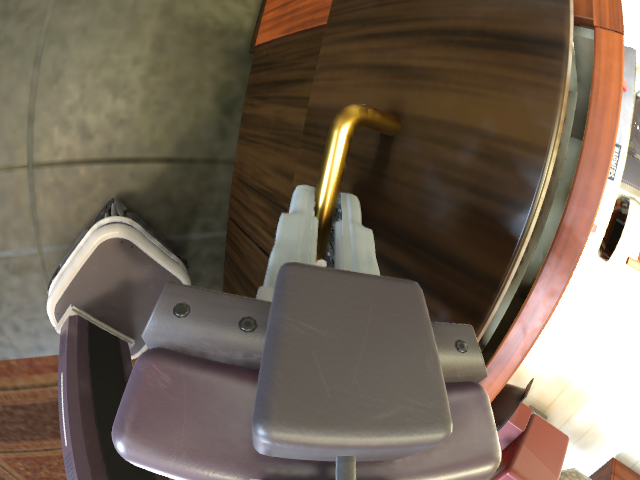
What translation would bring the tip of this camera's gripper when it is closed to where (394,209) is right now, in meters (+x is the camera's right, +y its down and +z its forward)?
(0.040, -0.001, -0.002)

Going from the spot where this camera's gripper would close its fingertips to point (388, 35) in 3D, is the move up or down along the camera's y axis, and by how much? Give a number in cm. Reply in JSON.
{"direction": "up", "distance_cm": 11.1}

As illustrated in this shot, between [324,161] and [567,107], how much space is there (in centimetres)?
51.3

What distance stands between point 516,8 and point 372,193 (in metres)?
0.136

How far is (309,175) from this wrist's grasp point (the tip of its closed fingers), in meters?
0.065

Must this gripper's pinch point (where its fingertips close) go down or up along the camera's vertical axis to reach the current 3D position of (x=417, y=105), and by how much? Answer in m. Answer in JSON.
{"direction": "up", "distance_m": 0.056}

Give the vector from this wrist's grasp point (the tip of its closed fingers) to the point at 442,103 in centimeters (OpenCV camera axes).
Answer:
(6.1, -5.3, -3.3)

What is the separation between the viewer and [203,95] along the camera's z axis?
83.6 centimetres

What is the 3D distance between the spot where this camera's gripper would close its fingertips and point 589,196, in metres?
0.287

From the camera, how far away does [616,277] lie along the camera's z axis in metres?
0.534

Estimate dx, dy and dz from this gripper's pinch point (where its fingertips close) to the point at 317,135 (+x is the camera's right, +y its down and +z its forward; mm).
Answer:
(-3, -61, 44)

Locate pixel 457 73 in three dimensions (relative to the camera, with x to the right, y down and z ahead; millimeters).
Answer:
(69, -84, 114)

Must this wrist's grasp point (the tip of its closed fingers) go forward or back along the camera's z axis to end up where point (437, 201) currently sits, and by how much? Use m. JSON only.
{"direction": "back", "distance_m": 0.023}

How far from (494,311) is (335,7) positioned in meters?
0.237

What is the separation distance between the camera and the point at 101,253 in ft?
2.036

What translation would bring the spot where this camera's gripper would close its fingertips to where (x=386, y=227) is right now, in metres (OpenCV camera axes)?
(0.037, 0.009, 0.004)

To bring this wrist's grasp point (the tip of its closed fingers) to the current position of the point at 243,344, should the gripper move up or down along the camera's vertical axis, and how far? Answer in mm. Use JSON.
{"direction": "down", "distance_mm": 41}

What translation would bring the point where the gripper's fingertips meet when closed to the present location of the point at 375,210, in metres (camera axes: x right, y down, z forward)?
(0.032, -0.001, 0.009)

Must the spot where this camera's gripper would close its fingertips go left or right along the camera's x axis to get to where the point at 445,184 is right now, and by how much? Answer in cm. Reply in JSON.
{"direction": "right", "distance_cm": 6.1}

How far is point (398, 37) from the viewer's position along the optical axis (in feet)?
0.446
